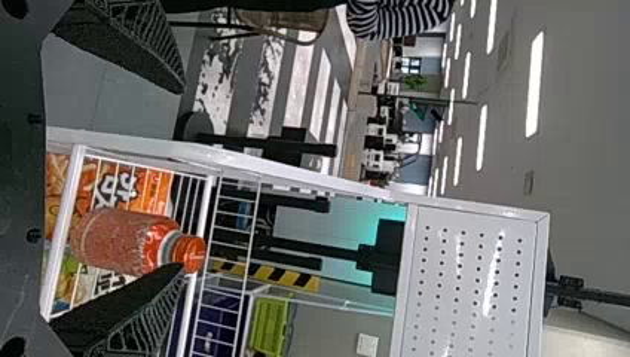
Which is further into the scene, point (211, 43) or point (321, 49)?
point (321, 49)
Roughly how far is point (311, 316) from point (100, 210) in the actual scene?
6.4 feet
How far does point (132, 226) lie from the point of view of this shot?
1.0 feet
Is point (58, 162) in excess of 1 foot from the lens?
yep
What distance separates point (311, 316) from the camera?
6.8 feet
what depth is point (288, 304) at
6.2 feet
